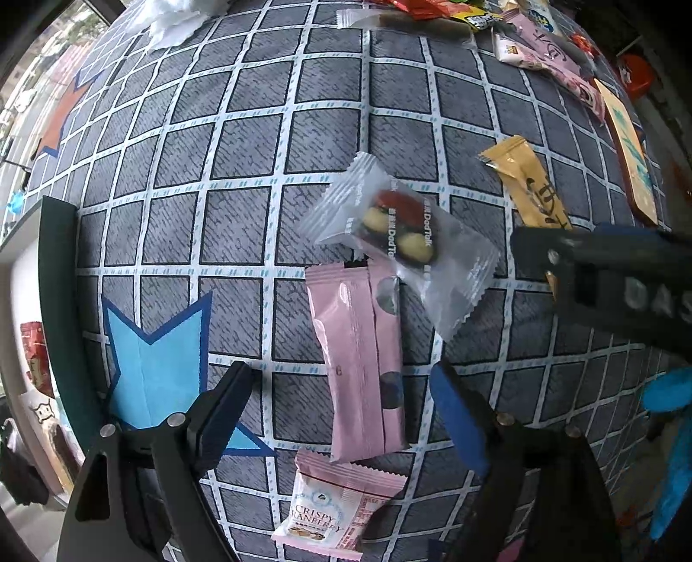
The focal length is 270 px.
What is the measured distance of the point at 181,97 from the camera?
12.0 centimetres

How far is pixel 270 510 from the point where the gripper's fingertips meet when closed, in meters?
0.123

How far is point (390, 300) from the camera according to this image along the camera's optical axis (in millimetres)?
121

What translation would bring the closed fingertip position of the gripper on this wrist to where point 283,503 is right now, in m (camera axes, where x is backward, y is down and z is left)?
(-0.001, 0.103, 0.038)

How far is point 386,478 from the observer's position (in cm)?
12.1

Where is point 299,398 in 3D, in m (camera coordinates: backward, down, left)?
(-0.128, 0.054, 0.021)

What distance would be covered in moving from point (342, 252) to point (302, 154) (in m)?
0.057

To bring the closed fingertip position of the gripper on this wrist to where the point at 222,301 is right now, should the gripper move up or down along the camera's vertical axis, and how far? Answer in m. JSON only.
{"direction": "up", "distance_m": 0.031}

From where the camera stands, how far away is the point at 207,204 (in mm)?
124

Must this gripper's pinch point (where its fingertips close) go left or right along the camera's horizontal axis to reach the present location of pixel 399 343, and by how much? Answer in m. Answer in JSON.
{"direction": "right", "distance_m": 0.027}

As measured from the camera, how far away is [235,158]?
12.3cm

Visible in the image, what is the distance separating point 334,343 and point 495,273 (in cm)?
9.2

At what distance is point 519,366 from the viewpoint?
0.128 meters

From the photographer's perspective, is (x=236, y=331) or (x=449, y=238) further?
(x=236, y=331)

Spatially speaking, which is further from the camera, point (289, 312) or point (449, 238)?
point (289, 312)

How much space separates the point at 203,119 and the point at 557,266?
0.210 m

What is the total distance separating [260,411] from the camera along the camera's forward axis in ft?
0.422

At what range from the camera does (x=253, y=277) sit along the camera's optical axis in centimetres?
12.6

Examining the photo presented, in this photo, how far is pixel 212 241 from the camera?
0.125 meters

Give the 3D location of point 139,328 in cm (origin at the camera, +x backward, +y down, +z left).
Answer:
(-12.6, 2.1, 12.1)

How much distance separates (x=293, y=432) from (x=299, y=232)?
0.105 m

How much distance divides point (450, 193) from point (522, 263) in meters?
0.055

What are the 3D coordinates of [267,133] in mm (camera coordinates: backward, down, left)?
(-123, -88, 40)

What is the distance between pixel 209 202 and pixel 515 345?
0.188m
